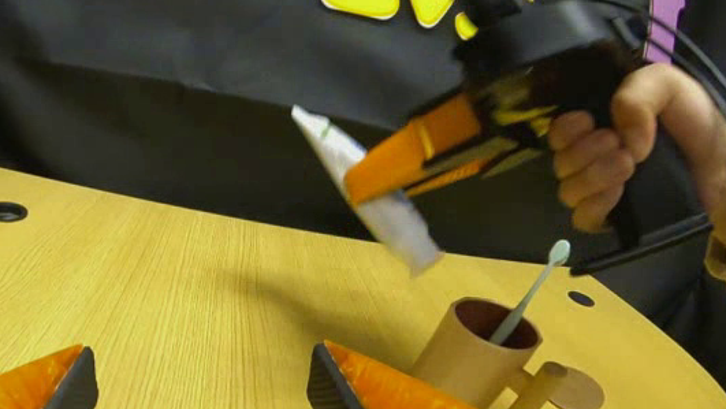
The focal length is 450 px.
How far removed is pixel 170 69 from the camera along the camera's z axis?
49.3 centimetres

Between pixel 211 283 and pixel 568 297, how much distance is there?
537 millimetres

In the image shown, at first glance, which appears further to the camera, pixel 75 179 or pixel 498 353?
pixel 75 179

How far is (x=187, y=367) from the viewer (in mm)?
265

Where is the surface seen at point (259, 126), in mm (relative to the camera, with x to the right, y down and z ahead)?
(-133, -116, 550)

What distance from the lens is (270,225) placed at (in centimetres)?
58.1

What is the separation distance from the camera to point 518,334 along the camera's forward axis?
30.7cm

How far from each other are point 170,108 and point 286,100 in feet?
0.504

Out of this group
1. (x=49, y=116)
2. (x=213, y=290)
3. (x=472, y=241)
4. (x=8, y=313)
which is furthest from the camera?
(x=472, y=241)

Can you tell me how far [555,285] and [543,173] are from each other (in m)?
0.202

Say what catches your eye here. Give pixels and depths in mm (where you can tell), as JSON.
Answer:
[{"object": "tan cup", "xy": [473, 350], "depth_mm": 274}, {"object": "toothbrush", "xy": [527, 297]}, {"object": "white toothpaste tube", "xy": [397, 229]}, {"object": "wooden desk", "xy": [162, 334], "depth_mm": 286}, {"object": "round coaster", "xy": [576, 389]}]

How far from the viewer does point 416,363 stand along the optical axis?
1.055 ft

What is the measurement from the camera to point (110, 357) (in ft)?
0.785

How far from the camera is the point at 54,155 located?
1.596ft

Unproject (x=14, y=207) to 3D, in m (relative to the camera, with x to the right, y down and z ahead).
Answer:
(-0.379, 0.009, 0.371)

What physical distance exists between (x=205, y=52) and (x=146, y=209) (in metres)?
0.245

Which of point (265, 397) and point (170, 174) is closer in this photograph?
point (265, 397)

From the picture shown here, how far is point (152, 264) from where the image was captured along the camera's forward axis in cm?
37.8
